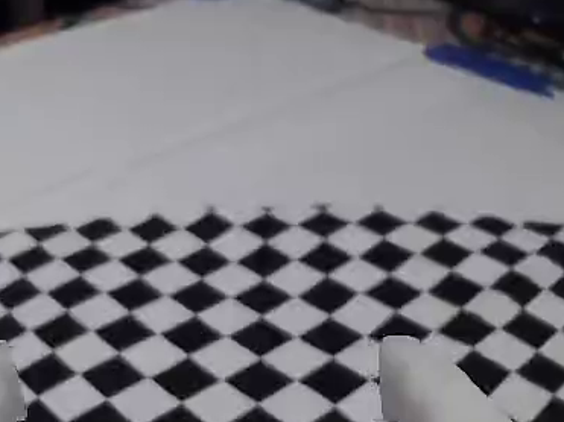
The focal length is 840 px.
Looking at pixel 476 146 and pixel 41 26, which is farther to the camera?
pixel 41 26

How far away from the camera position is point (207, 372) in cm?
31.7

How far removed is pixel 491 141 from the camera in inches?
19.39

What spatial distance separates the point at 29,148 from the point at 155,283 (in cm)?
17.2

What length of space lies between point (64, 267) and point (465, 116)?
0.279 metres

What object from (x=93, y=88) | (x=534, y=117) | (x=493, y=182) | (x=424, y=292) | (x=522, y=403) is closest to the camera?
(x=522, y=403)

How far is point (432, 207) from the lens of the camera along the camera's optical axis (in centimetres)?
42.4

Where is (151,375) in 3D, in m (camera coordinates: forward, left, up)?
(0.315, 0.051, -0.063)

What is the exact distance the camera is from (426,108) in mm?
533

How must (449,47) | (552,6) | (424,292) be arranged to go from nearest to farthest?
(424,292) < (449,47) < (552,6)

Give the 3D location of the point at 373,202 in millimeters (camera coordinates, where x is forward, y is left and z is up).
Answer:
(429, -47, 4)

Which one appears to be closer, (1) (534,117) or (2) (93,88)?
(1) (534,117)

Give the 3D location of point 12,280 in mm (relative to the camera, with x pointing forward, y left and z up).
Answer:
(371, 126, -32)

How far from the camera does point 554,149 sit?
1.597ft

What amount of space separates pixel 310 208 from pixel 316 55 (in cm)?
22.9

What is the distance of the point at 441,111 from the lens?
53.0 centimetres

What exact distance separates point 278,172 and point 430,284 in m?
0.126

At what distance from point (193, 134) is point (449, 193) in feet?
0.525

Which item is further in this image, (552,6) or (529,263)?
(552,6)

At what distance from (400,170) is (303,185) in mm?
57

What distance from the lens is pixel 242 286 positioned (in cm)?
36.8

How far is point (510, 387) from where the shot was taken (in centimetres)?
30.6

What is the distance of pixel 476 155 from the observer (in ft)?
1.560
